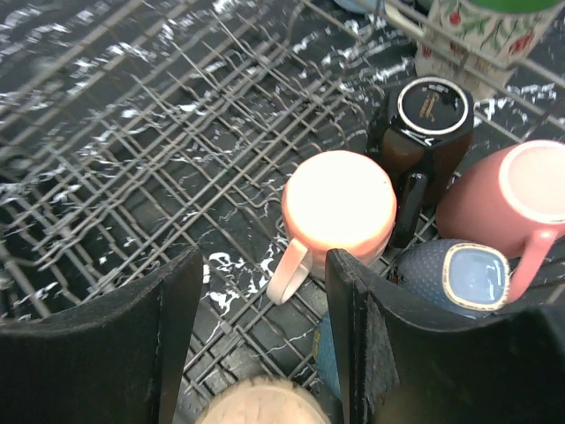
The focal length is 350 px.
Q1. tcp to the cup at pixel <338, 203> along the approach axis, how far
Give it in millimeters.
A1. 77 mm more.

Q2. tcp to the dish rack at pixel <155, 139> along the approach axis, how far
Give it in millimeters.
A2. 239 mm more.

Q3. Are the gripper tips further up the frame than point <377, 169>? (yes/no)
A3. No.

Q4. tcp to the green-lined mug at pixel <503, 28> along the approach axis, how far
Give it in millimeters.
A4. 211 mm more.

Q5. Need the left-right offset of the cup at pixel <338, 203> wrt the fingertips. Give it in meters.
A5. Roughly 0.048 m right for the cup at pixel <338, 203>.

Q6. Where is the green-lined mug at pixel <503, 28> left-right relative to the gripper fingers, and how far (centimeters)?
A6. Probably 19.2 cm right.

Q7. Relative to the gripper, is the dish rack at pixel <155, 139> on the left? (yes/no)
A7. Yes.

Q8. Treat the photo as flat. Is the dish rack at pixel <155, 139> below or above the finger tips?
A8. In the photo, the dish rack at pixel <155, 139> is above the finger tips.

